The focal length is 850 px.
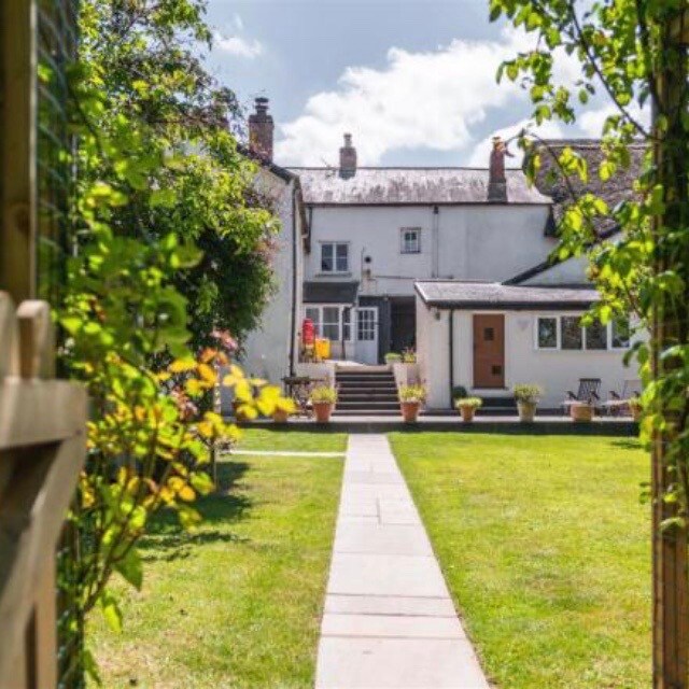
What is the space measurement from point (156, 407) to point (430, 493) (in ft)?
32.3

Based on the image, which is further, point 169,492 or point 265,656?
point 265,656

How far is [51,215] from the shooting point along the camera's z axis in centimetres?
209

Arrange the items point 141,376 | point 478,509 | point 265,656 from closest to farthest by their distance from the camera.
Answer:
point 141,376, point 265,656, point 478,509

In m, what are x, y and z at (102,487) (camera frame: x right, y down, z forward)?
(-0.74, 0.43, 2.57)

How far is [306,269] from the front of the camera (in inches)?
1475

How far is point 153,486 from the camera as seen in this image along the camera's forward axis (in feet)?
9.05

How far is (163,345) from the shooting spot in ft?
7.11

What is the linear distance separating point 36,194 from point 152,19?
8.97 m

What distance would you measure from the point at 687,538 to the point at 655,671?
2.03ft

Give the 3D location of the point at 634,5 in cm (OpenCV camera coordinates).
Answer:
(117, -136, 340)

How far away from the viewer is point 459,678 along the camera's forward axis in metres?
4.67

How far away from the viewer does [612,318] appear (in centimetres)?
408

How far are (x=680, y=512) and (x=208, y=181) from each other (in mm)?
6968

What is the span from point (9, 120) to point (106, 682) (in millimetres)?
3887

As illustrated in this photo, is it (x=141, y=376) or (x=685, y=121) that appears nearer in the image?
(x=141, y=376)

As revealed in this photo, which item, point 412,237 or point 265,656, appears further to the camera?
point 412,237

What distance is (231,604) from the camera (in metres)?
6.21

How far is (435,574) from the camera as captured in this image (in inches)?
281

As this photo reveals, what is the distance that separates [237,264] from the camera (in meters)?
12.3

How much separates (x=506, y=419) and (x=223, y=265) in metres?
13.6

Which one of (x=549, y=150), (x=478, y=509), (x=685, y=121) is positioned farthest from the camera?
(x=478, y=509)

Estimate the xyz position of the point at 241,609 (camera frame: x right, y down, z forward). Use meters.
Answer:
(-0.74, 1.91, 6.08)
